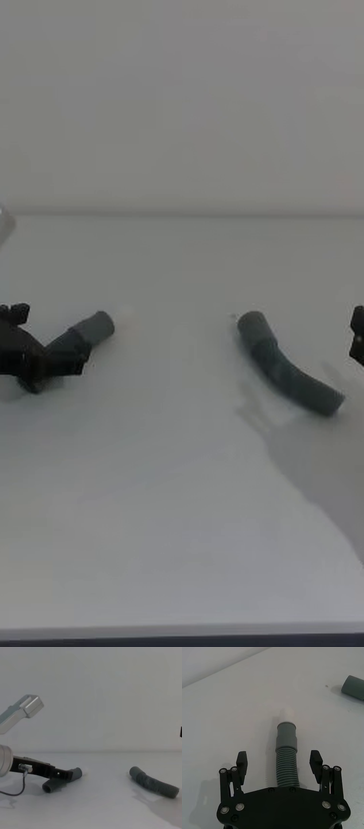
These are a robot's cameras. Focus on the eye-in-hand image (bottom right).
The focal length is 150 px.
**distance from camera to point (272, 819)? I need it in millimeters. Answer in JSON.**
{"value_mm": 84}

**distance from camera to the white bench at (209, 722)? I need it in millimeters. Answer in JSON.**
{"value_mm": 235}

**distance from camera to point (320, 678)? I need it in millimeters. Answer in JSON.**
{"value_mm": 284}

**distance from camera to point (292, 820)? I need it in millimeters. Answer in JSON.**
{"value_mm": 83}

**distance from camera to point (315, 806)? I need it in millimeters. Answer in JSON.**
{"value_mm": 92}

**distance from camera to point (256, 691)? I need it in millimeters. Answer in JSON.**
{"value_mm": 266}

